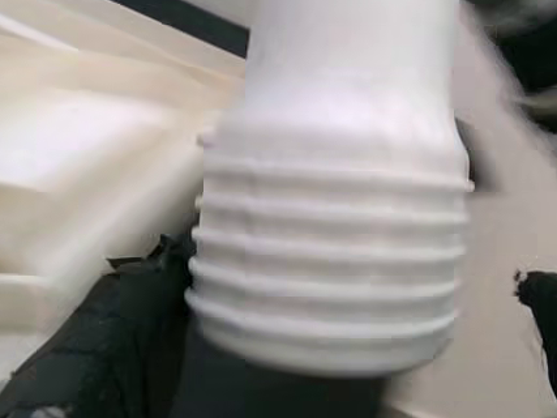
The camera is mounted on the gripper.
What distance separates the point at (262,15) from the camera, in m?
0.088 metres
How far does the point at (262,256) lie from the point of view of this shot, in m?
0.076 metres
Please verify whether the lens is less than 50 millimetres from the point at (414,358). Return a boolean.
false
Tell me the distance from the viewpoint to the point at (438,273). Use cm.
7.8 centimetres
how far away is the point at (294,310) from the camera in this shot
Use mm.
73 millimetres
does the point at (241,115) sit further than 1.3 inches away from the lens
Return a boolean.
true
